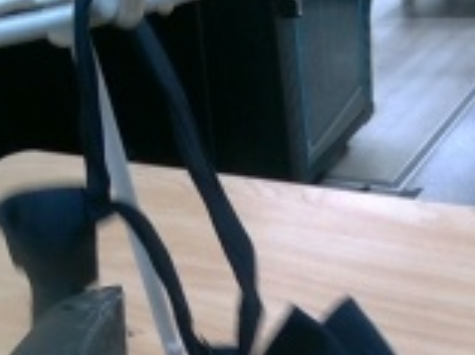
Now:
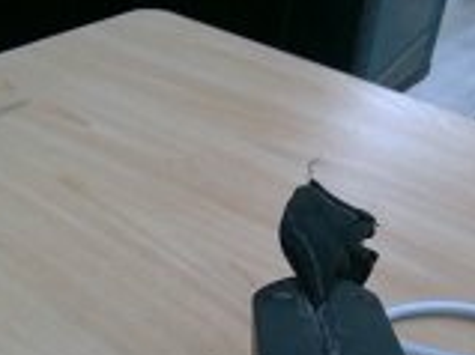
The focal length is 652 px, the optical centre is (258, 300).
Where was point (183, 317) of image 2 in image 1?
out of view
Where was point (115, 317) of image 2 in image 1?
out of view
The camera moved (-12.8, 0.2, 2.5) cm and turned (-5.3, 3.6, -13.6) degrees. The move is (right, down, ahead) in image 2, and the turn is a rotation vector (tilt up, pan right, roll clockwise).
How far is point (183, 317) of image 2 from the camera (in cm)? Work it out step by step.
In image 1: out of view, so can't triangulate
Estimated depth ~ 28.3 cm
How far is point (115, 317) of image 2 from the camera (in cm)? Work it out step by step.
In image 1: out of view, so can't triangulate
Estimated depth ~ 28.0 cm
